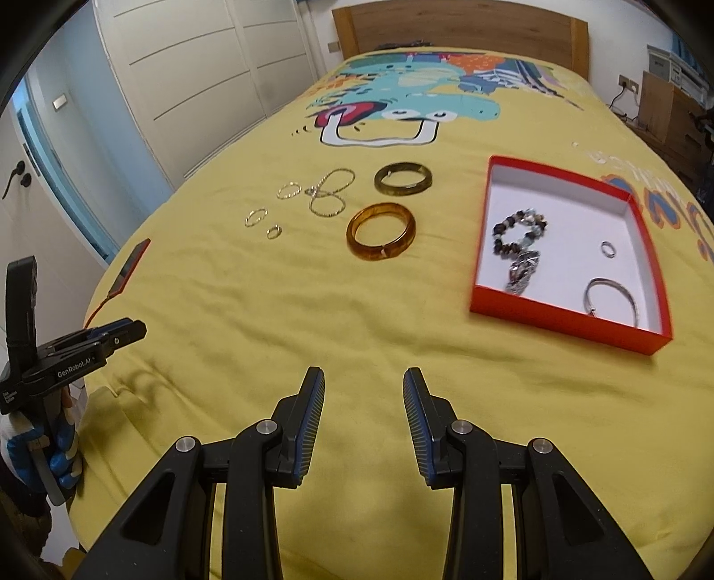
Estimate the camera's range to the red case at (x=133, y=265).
Maybe 17.0 inches.
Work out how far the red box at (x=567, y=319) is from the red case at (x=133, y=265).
Around 27.8 inches, point to point.
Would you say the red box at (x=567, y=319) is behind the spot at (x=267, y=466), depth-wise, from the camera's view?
Yes
